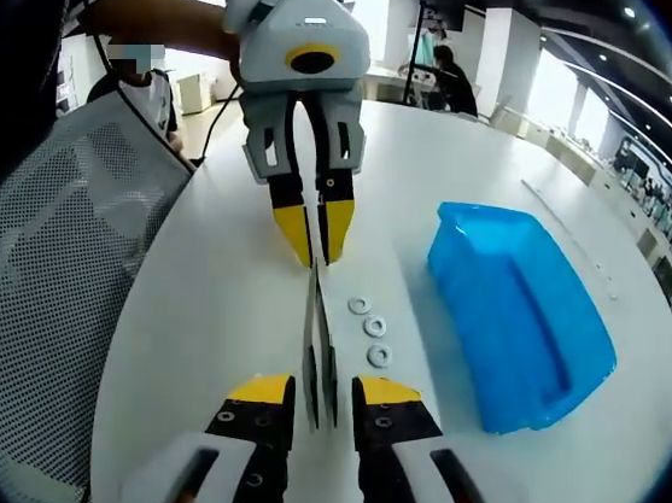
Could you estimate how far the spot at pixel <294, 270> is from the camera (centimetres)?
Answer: ~19.1 cm
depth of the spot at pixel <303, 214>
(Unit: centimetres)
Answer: ~16.6 cm
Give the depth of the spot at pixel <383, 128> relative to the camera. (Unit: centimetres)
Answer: ~47.9 cm
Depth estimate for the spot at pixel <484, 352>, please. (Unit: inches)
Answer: ~5.0 in
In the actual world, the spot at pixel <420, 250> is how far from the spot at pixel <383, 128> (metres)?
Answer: ~0.363 m
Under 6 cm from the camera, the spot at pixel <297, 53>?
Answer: No
